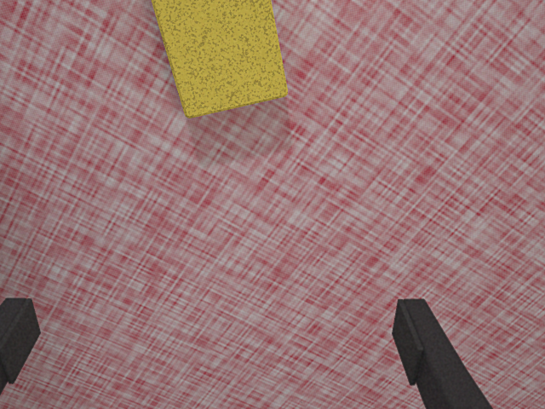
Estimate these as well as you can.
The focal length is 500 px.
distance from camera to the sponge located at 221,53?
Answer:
311 millimetres.
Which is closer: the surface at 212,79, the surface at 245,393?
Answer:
The surface at 212,79.
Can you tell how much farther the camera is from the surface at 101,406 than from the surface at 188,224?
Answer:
89 millimetres.
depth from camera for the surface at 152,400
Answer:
485 millimetres.
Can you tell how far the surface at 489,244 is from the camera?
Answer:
426 millimetres.
